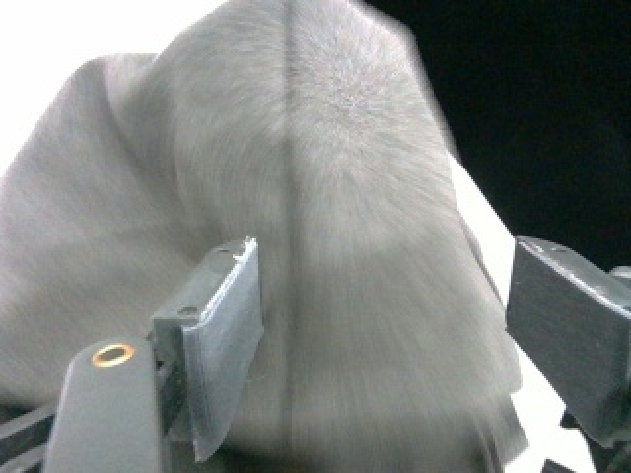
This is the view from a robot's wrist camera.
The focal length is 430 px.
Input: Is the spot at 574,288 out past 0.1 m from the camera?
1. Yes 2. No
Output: 2.
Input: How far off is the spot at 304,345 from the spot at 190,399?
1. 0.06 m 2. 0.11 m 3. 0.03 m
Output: 1.
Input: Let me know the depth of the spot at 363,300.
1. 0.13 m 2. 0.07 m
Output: 1.
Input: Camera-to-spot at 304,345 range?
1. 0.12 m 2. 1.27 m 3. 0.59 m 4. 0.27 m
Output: 1.
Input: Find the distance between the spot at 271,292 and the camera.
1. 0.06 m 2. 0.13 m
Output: 2.
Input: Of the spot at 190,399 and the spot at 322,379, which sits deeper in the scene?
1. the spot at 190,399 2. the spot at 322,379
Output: 2.
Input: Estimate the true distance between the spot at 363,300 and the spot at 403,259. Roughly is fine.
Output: 0.02 m
